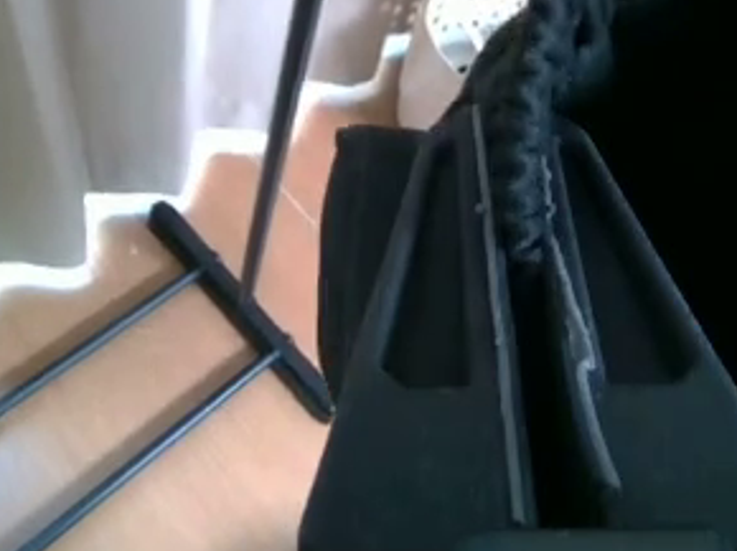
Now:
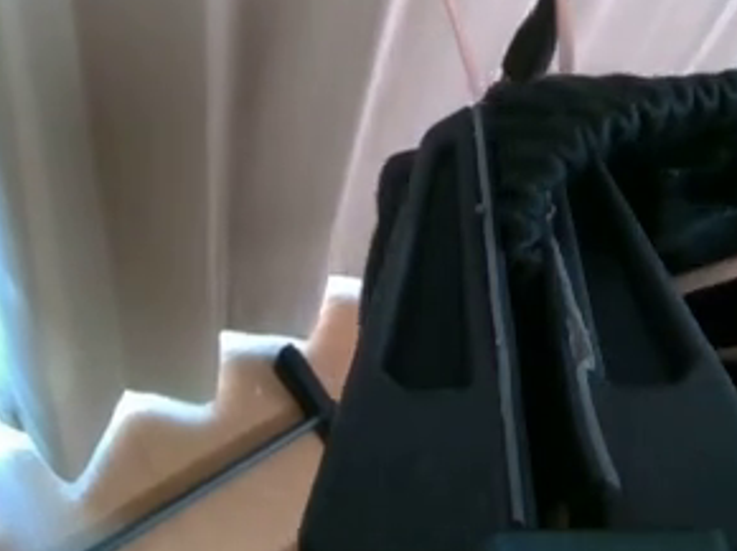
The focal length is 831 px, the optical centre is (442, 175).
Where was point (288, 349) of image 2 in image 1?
[160, 205]
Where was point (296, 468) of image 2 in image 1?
[184, 325]
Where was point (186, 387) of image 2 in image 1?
[53, 254]
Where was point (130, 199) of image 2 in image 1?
out of view
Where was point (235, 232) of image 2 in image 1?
[76, 84]
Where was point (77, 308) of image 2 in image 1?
out of view
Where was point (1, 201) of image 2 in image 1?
out of view
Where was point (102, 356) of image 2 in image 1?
out of view
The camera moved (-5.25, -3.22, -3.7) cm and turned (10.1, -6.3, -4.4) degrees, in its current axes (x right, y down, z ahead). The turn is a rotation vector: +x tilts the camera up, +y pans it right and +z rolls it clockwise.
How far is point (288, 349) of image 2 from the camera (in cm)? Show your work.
Match in image 1: (160, 205)
Lens distortion: small
Without the rotation = (160, 205) rotated by (-10.1, 6.3, 4.4) degrees = (247, 333)
Parallax in x = 247 − 288 = -41 px
Pixels from centre = 247 − 442 = -195 px
Depth = (focal length × move right − pixels from centre × move ahead) ÷ parallax = (831 × (-5.25) − (-195) × (-3.7)) ÷ (-41) = (-4362.75 − 721.5) ÷ (-41) = -5084.25 ÷ (-41) = 124.0 cm
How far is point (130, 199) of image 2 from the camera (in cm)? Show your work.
Match in image 1: out of view, so can't triangulate
Depth by eye ≈ 84.2 cm
